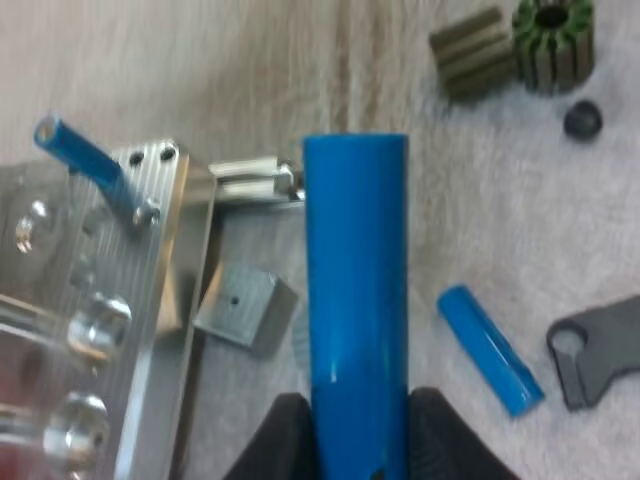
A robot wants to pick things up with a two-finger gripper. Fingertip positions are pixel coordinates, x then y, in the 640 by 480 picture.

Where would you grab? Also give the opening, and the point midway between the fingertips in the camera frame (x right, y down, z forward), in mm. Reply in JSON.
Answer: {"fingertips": [[453, 373], [525, 326]], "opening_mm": 41, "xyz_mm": [76, 48, 294]}

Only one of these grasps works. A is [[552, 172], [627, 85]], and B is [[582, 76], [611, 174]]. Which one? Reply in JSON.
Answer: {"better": "A", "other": "blocked"}

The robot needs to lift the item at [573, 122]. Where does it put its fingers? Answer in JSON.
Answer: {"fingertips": [[541, 130], [626, 122]]}

